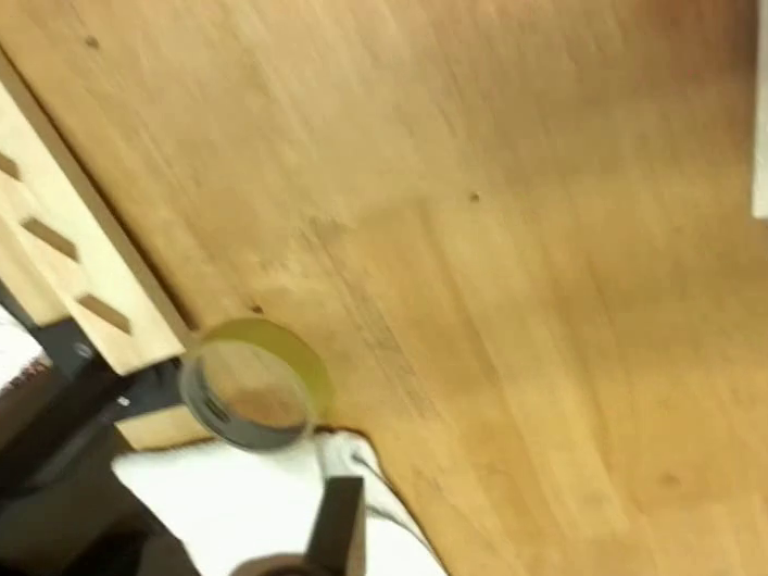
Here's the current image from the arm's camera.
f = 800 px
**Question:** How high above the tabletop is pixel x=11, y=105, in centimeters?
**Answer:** 1.7 cm

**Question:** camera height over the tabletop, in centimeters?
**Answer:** 34.9 cm

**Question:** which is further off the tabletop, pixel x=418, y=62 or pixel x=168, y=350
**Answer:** Pixel x=168, y=350

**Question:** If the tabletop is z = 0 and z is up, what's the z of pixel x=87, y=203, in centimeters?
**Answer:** 1.9 cm

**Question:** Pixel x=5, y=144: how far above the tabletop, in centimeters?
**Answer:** 1.7 cm

